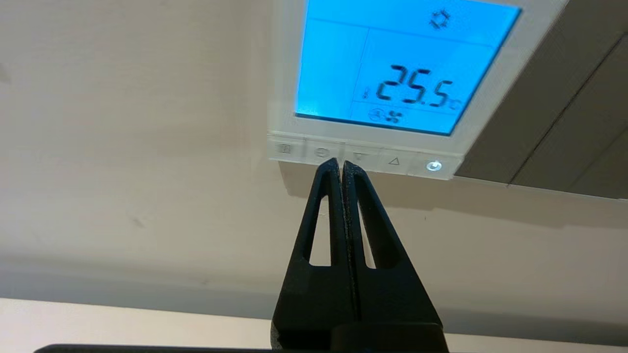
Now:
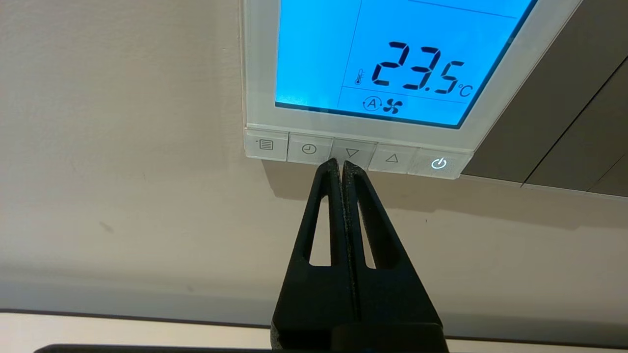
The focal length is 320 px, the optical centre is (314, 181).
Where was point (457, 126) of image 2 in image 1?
[449, 134]
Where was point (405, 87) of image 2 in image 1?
[404, 101]
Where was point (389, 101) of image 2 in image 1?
[391, 112]
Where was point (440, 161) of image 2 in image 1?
[435, 163]
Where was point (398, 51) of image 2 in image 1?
[398, 72]
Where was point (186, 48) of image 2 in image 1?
[220, 67]
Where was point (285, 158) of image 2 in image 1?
[301, 160]
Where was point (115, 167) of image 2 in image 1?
[148, 168]
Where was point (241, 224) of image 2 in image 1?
[257, 221]
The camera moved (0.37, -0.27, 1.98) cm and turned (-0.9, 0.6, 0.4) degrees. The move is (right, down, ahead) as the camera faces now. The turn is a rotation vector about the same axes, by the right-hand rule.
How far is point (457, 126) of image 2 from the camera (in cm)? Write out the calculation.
Same point in image 1: (449, 134)
Lens distortion: small
Without the rotation = (449, 134) rotated by (0.9, -0.6, -0.4) degrees = (445, 128)
Parallax in x = 445 − 457 = -12 px
Pixels from centre = 445 − 314 = 131 px
Depth = (focal length × move right − pixels from centre × move ahead) / parallax = (320 × 0.37 − 131 × 1.98) / (-12) = (118.4 − 259.38) / (-12) = -140.98 / (-12) = 11.7 cm
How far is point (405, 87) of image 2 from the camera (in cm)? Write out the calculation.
Same point in image 1: (404, 101)
Lens distortion: small
Without the rotation = (404, 101) rotated by (0.9, -0.6, -0.4) degrees = (400, 95)
Parallax in y = 95 − 87 = 8 px, too small to triangulate
Depth by eye ≈ 10.3 cm
